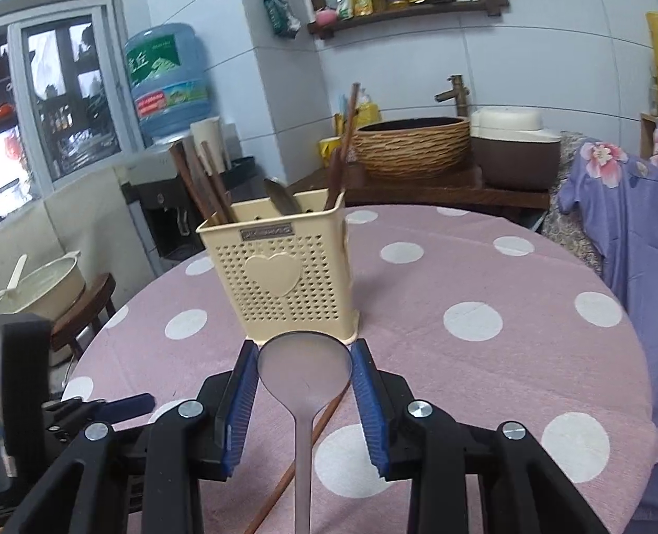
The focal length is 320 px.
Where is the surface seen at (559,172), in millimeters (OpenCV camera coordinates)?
(581, -231, 626)

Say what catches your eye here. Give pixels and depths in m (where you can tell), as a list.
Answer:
- wooden shelf (410, 15): 0.864 m
- bright window (18, 127)
- water dispenser (164, 86)

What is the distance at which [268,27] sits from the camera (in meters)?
0.853

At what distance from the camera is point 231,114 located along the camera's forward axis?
98.6 centimetres

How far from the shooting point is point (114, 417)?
0.616ft

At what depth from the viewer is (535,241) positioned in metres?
0.452

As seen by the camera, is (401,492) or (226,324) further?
(226,324)

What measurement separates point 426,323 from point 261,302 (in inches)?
7.30

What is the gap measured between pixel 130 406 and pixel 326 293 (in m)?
0.210

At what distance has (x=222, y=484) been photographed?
0.212 metres

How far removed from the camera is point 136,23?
0.842m

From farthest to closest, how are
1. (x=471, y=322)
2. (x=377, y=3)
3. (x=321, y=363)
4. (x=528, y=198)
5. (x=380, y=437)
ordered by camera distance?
(x=377, y=3)
(x=528, y=198)
(x=471, y=322)
(x=321, y=363)
(x=380, y=437)

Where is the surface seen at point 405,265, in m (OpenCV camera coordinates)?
(0.114, -0.002, 0.470)

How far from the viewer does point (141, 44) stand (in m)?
0.690

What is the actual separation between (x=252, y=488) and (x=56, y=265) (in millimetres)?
814

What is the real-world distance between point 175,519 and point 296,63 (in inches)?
49.29

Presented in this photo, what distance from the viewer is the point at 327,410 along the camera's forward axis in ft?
0.880
